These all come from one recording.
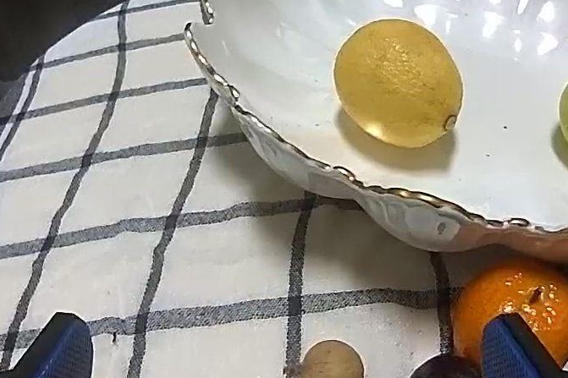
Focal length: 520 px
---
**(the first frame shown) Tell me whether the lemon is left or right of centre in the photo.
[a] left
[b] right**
b

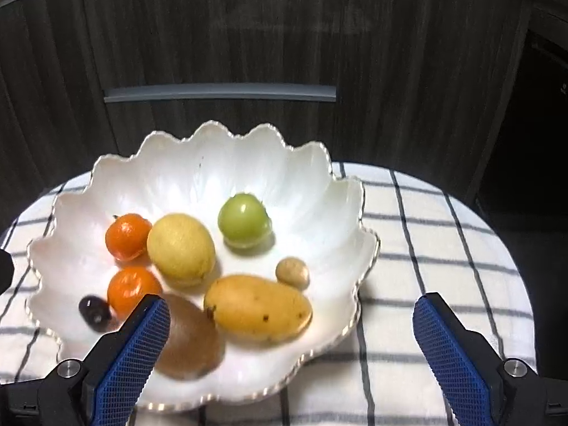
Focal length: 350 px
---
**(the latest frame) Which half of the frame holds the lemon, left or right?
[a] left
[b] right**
a

